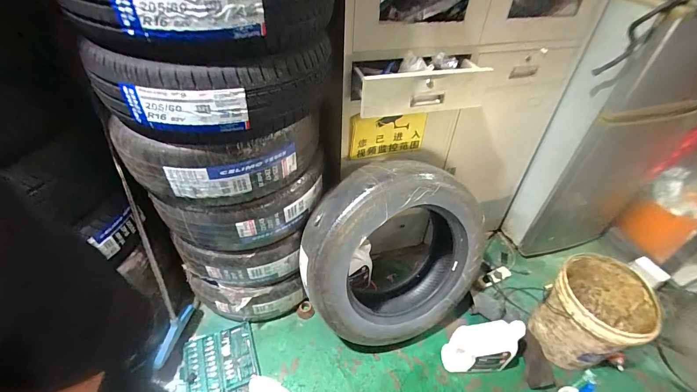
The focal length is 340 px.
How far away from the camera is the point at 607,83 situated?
1109mm

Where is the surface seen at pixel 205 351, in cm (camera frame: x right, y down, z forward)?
(-56.3, 61.5, 133.6)

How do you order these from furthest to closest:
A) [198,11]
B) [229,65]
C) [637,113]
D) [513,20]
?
[637,113]
[513,20]
[229,65]
[198,11]

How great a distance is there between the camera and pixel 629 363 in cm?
130.0

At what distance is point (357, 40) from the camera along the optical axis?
94.8cm

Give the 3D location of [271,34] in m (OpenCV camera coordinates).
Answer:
(-0.165, -0.347, 0.729)

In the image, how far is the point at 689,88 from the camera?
104.4 cm

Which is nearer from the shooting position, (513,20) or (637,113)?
(513,20)

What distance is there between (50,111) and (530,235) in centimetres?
186.7

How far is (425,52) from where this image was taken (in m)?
1.007

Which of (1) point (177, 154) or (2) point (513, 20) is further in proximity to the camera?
(2) point (513, 20)

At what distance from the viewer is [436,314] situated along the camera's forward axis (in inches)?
51.25

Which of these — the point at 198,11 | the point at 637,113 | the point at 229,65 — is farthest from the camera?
the point at 637,113

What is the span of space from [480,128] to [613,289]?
78.9 centimetres

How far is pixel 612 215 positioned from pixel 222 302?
180.8 centimetres

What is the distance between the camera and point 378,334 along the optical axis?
1234mm

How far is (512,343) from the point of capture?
1170mm

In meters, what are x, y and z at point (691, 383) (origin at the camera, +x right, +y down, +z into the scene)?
(1.206, 0.659, 1.189)

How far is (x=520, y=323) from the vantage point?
1.146 metres

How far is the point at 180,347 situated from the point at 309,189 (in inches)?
33.20

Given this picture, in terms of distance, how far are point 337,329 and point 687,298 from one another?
1351 millimetres

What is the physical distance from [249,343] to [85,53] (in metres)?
1.126

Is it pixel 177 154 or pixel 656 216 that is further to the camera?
pixel 656 216
